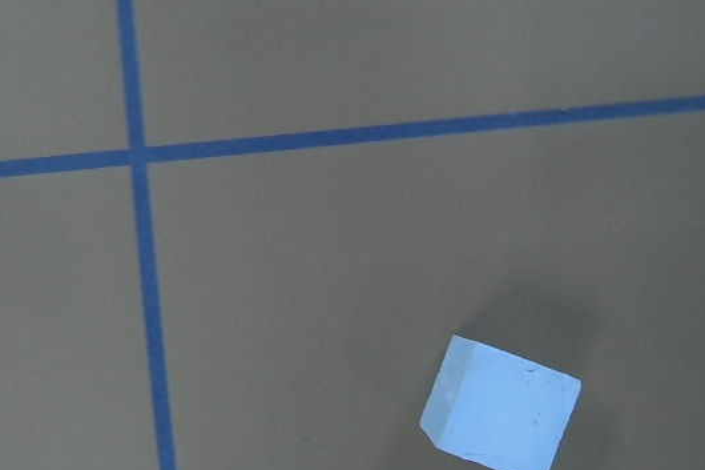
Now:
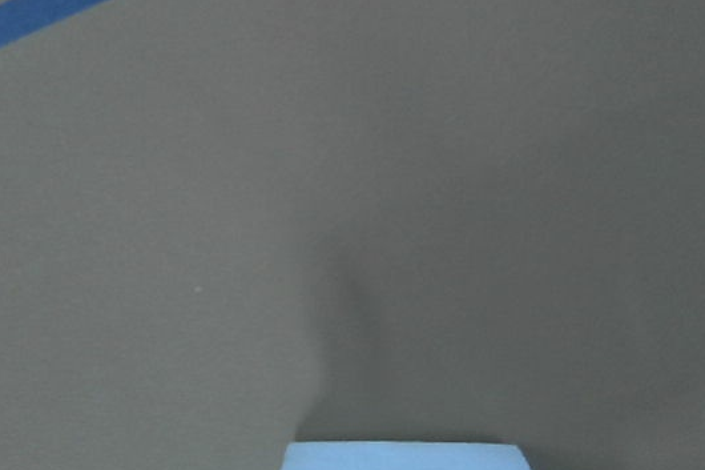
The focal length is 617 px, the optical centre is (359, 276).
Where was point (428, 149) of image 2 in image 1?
[575, 225]
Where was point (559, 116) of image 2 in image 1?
[629, 227]
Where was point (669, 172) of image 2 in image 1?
[668, 262]
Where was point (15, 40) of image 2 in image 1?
[422, 135]
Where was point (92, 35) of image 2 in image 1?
[454, 142]
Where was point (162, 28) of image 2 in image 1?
[482, 148]
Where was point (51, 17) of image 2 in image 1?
[439, 131]
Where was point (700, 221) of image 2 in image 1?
[676, 285]
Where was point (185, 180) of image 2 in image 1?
[473, 210]
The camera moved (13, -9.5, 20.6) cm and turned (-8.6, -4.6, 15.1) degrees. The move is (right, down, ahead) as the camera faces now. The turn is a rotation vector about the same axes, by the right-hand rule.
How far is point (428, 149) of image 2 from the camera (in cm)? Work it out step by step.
In image 1: (575, 225)
Lens distortion: small
Without the rotation = (575, 225) rotated by (8.6, 4.6, -15.1) degrees = (605, 62)
Shift in x = 605 − 428 = 177 px
Pixels from centre = 605 − 359 = 246 px
Depth = (focal length × move right − pixels from centre × move ahead) / shift = (617 × 13 − 246 × 20.6) / 177 = (8021 − 5067.6) / 177 = 2953.4 / 177 = 16.7 cm
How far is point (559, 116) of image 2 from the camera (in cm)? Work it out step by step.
In image 1: (629, 227)
Lens distortion: small
Without the rotation = (629, 227) rotated by (8.6, 4.6, -15.1) degrees = (663, 48)
Shift in x = 663 − 559 = 104 px
Pixels from centre = 663 − 359 = 304 px
Depth = (focal length × move right − pixels from centre × move ahead) / shift = (617 × 13 − 304 × 20.6) / 104 = (8021 − 6262.4) / 104 = 1758.6 / 104 = 16.9 cm
